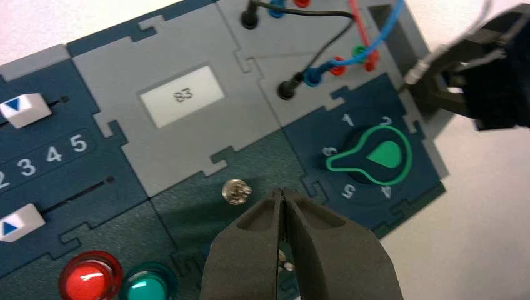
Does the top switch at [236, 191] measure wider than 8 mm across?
yes
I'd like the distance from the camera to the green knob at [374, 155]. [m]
around 0.183 m
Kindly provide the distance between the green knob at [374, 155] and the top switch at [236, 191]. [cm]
around 9.7 cm
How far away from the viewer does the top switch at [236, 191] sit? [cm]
around 18.2 cm
